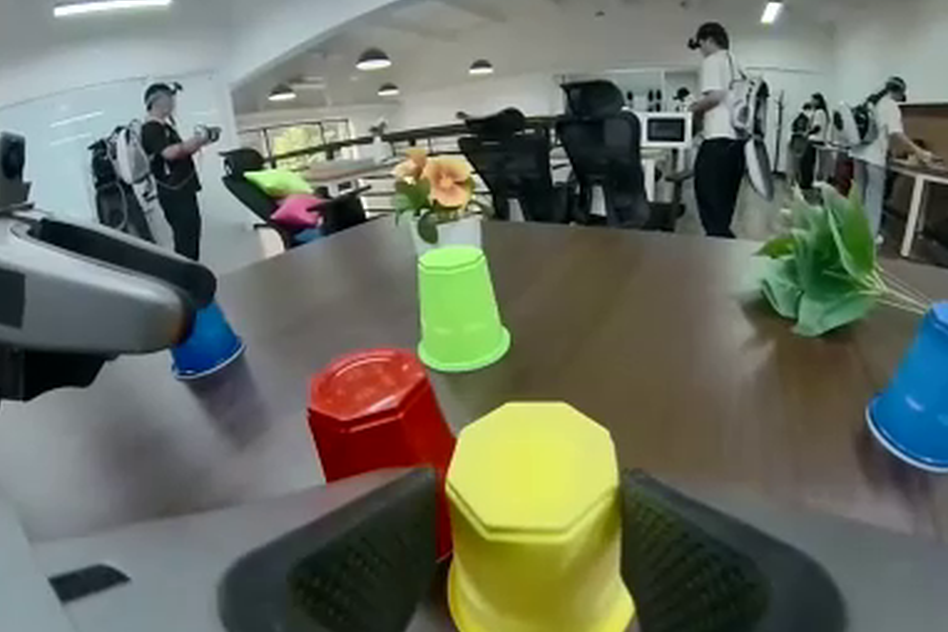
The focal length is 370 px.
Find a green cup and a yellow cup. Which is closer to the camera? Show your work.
Green cup: at (461, 327), depth ≈ 26.5 cm
Yellow cup: at (538, 598), depth ≈ 9.0 cm
Depths: 9.0 < 26.5
Answer: yellow cup
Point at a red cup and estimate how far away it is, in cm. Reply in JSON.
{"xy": [371, 401], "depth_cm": 12.5}
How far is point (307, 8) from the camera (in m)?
2.955
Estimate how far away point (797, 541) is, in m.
0.047
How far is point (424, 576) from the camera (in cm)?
8.4
